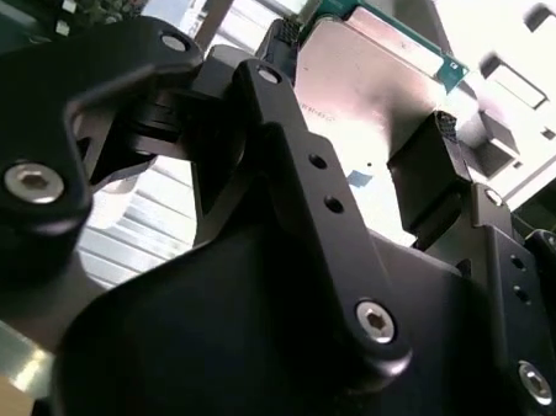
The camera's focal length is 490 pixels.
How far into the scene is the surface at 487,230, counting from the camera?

I'd say 10.5 cm.

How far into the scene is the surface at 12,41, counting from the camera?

I'd say 37.7 cm.

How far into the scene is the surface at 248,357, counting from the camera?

I'd say 6.6 cm.

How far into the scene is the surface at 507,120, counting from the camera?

I'd say 40.7 cm.

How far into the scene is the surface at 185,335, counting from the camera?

I'd say 6.4 cm.

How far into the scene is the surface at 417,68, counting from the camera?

I'd say 14.6 cm.

